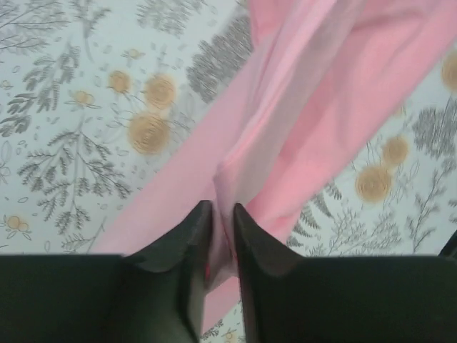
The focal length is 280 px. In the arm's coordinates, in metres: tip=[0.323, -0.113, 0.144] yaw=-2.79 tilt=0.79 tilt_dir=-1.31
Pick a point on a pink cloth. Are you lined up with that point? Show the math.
Pink cloth: at (332, 66)
Going straight down, the gripper lands at: (211, 180)
Offset right in the image ≈ 0.116 m
Offset up in the image ≈ 0.111 m
Image right, in the arm's axes = (cos(yaw), sin(yaw)) = (cos(-2.79), sin(-2.79)) = (-0.939, -0.344)
Image up, in the arm's axes = (-sin(yaw), cos(yaw)) = (0.344, -0.939)
Move = offset right · image right + offset up · image up = 0.116 · (-0.939, -0.344) + 0.111 · (0.344, -0.939) = (-0.071, -0.144) m
New position = tip + move = (0.323, -0.113) + (-0.071, -0.144) = (0.252, -0.257) m
Distance to move = √((-0.071)² + (-0.144)²) = 0.161 m
Lined up (within 0.02 m)? 0.161 ≥ 0.02, so no
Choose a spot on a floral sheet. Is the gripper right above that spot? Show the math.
Floral sheet: at (108, 82)
Going straight down, the gripper lands at: (211, 180)
Offset right in the image ≈ -0.097 m
Offset up in the image ≈ 0.093 m
Image right, in the arm's axes = (cos(yaw), sin(yaw)) = (cos(-2.79), sin(-2.79)) = (-0.939, -0.344)
Image up, in the arm's axes = (-sin(yaw), cos(yaw)) = (0.344, -0.939)
Move = offset right · image right + offset up · image up = -0.097 · (-0.939, -0.344) + 0.093 · (0.344, -0.939) = (0.123, -0.054) m
New position = tip + move = (0.323, -0.113) + (0.123, -0.054) = (0.446, -0.167) m
Distance to move = √(0.123² + (-0.054)²) = 0.134 m
Lined up (within 0.02 m)? 0.134 ≥ 0.02, so no
